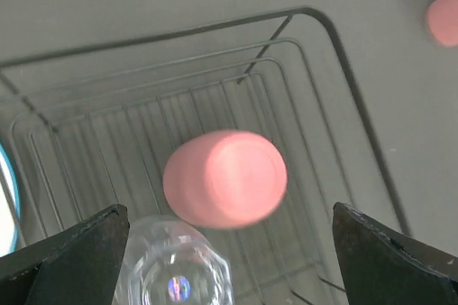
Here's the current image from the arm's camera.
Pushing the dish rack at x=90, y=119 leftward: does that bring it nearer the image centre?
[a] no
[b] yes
[a] no
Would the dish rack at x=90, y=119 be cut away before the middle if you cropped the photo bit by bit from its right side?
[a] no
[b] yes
[a] no
